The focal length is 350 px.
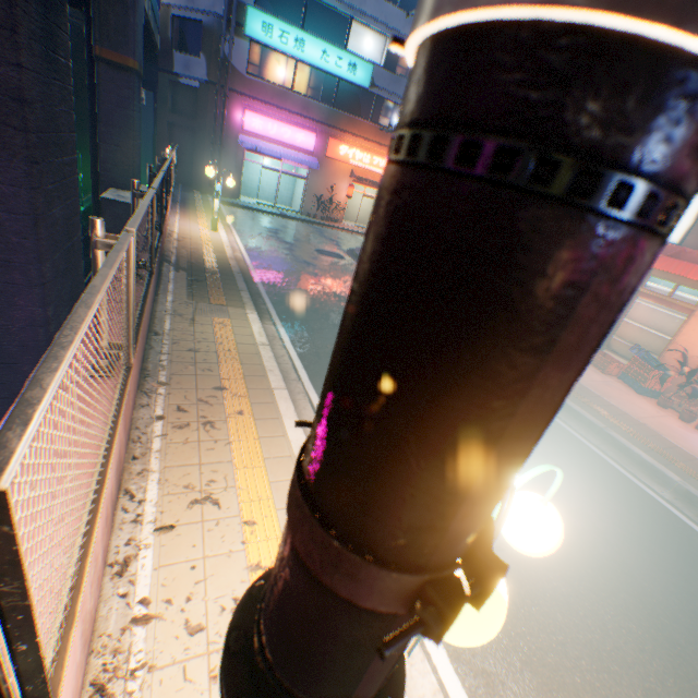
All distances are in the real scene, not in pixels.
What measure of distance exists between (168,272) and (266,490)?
6.70 metres

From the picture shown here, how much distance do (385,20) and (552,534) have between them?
1117 inches

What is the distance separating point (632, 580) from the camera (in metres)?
4.12

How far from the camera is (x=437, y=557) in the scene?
12.0 inches

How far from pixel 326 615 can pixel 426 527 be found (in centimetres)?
17

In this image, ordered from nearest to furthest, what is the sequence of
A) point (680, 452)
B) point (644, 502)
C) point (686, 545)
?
point (686, 545), point (644, 502), point (680, 452)

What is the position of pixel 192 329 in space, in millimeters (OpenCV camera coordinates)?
(-2785, -340, 6211)

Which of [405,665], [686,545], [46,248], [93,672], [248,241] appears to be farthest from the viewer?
[248,241]

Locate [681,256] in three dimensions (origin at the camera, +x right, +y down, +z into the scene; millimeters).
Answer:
(8795, -2441, 9242)

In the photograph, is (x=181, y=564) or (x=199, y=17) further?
(x=199, y=17)

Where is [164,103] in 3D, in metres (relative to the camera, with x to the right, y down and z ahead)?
(-11.08, -14.74, 20.92)

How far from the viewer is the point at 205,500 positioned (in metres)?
3.36

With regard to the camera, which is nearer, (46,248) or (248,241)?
(46,248)

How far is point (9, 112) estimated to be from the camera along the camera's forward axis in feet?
16.3

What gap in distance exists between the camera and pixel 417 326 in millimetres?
227

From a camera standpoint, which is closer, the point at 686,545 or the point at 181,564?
the point at 181,564

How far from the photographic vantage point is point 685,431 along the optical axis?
8.08 m

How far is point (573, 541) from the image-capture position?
4426 millimetres

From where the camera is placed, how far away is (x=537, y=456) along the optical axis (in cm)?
592

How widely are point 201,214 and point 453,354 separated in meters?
17.8

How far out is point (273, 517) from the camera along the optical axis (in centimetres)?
337

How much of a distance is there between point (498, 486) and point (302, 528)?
7.4 inches

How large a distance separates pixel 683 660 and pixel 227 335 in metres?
7.04
